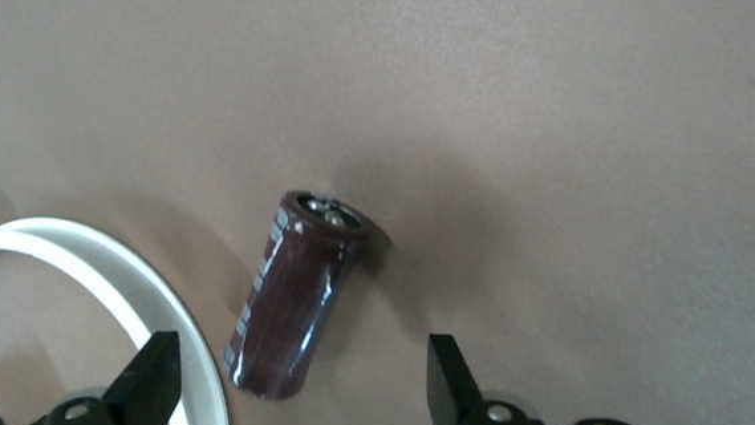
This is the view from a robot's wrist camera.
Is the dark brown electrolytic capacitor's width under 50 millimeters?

Yes

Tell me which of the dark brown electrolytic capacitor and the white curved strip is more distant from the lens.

The white curved strip

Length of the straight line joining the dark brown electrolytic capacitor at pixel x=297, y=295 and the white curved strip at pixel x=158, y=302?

69 millimeters

